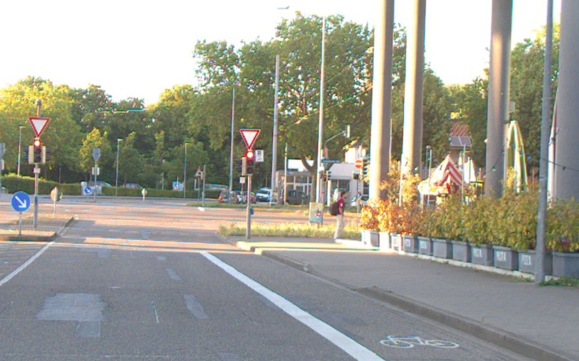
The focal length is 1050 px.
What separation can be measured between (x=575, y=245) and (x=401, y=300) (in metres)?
4.84

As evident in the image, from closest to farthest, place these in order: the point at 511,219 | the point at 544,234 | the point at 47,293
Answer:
the point at 47,293
the point at 544,234
the point at 511,219

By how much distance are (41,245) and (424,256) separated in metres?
10.2

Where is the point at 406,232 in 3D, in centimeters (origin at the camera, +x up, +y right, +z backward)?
(-136, 316, -2917)

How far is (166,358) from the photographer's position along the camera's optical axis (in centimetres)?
957

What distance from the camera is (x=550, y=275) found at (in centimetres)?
1911

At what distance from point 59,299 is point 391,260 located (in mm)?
11791

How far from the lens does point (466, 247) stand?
2343 cm

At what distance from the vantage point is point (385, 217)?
29.7 meters

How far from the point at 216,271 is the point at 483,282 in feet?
17.6

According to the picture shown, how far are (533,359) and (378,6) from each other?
25.6 m

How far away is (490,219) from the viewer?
21765 mm

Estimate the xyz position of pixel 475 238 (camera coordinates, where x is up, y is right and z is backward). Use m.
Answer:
(-1.15, 3.81, -22.34)

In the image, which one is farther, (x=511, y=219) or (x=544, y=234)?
(x=511, y=219)

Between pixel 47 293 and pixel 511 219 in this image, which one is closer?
pixel 47 293

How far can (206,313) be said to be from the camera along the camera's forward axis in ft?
44.4

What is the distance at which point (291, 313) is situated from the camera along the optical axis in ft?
44.8

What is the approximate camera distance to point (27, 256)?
946 inches

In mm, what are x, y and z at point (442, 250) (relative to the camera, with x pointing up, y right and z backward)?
(-1550, 3520, -24961)

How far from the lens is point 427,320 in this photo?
43.6 feet

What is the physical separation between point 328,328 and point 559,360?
299 cm

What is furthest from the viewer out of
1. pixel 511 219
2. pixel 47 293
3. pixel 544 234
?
pixel 511 219
